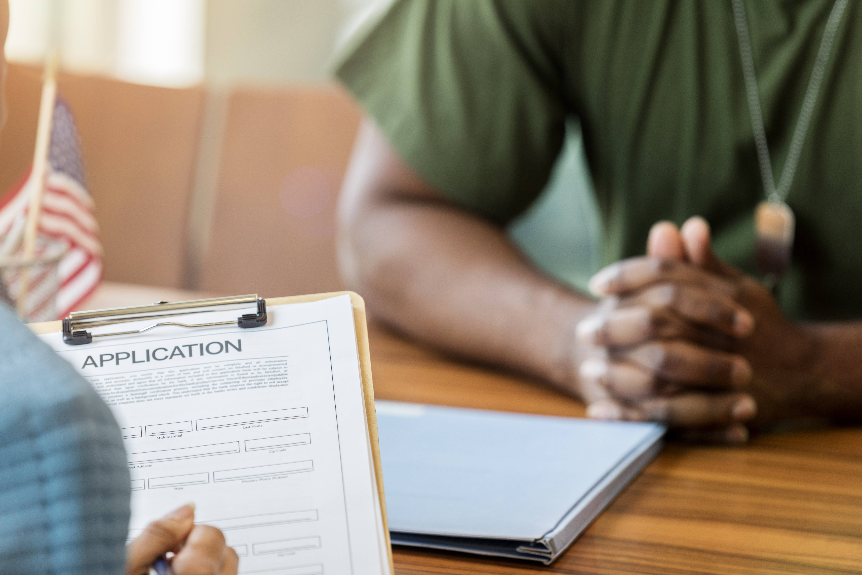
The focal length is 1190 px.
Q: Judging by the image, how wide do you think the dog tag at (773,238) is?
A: 28 millimetres
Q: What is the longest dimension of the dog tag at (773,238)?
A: 64 millimetres
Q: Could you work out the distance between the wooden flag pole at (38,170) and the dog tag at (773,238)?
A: 554 millimetres
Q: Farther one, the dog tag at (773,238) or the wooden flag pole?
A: The dog tag
